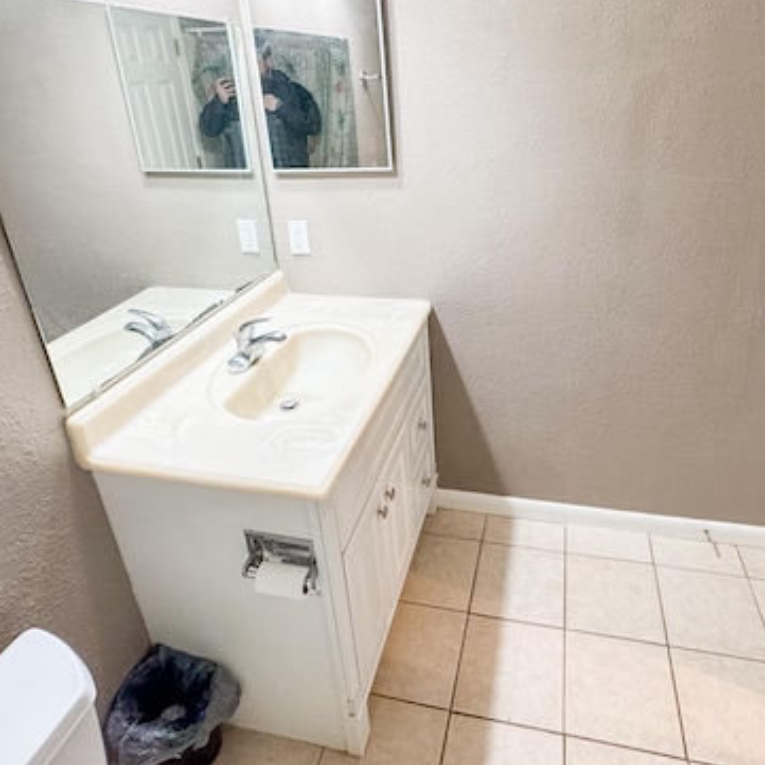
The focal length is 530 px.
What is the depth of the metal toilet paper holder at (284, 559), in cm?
109.2
